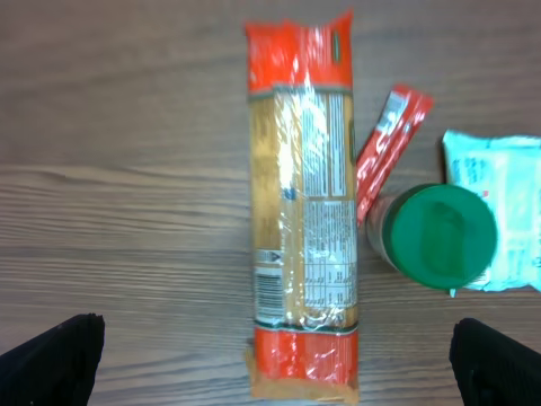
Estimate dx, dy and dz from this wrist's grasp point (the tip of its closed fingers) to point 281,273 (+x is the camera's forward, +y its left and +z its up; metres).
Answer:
(0.184, -0.006, -0.019)

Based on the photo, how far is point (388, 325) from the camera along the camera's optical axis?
30.9cm

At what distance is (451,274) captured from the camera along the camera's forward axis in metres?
0.222

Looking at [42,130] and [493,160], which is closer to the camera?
[493,160]

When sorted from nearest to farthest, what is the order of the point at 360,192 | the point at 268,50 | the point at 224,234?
the point at 268,50
the point at 360,192
the point at 224,234

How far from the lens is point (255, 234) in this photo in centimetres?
28.9

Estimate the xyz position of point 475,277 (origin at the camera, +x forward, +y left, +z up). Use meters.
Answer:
(0.221, -0.126, -0.046)

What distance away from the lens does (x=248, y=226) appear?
0.314 m

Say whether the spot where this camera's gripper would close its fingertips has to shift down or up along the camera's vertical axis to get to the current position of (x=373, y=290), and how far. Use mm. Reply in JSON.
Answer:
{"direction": "down", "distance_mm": 40}

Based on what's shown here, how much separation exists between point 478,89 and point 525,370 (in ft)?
0.951

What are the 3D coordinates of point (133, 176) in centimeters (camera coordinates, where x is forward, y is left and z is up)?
(31.9, 11.8, 2.3)

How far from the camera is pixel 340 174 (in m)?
0.268

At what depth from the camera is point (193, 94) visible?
313 millimetres

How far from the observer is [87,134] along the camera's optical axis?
1.052ft

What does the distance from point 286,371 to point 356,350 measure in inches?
2.24

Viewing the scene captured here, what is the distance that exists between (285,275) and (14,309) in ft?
0.823

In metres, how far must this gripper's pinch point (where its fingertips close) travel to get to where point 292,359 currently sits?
0.206

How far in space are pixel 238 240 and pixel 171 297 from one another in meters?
0.077

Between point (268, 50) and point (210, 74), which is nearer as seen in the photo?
point (268, 50)

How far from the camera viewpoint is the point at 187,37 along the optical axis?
312 mm

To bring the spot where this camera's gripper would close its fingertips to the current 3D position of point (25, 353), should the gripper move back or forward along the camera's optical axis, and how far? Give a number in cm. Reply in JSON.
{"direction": "back", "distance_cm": 2.4}

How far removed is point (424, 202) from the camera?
0.222 metres

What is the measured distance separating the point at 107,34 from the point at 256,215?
20.5 cm

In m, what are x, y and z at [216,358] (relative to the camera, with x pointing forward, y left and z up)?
(0.321, 0.047, -0.135)

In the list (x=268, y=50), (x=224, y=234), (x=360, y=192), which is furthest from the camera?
(x=224, y=234)

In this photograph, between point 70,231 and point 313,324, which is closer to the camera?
point 313,324

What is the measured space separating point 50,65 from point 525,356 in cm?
38.0
